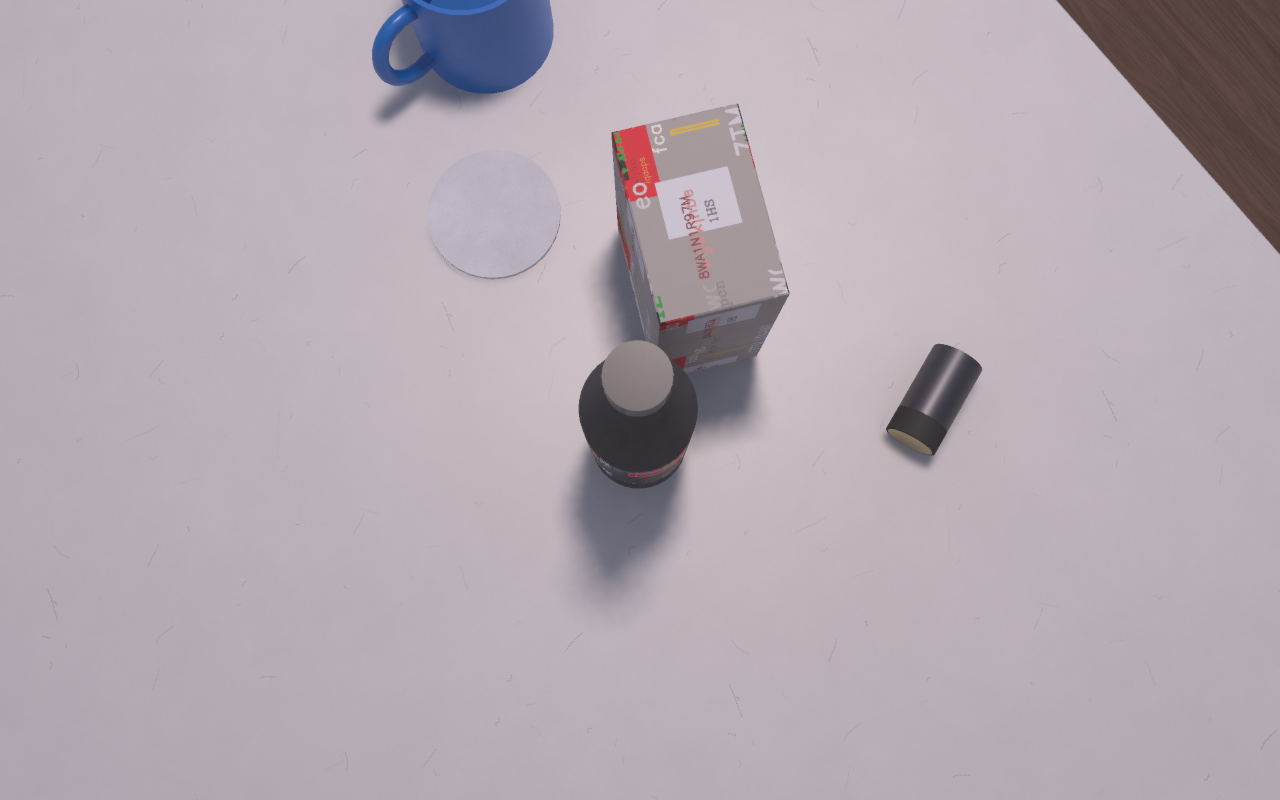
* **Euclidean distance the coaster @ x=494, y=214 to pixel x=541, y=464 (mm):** 164
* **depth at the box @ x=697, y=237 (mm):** 541
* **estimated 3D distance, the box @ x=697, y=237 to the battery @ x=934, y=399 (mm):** 204
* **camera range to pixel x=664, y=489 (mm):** 682
